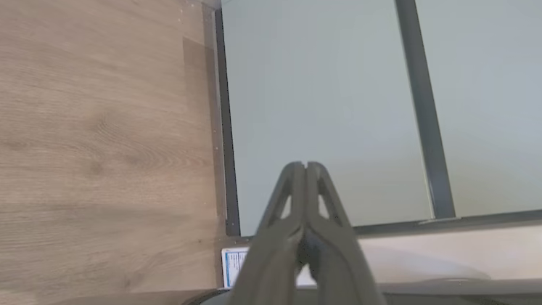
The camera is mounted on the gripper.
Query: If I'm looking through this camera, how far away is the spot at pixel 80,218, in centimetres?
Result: 59.7 centimetres
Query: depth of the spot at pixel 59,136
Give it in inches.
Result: 23.3 inches
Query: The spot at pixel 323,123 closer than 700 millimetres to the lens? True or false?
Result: True
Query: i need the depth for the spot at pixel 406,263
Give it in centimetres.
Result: 48.8 centimetres
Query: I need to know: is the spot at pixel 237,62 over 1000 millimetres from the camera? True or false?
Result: False
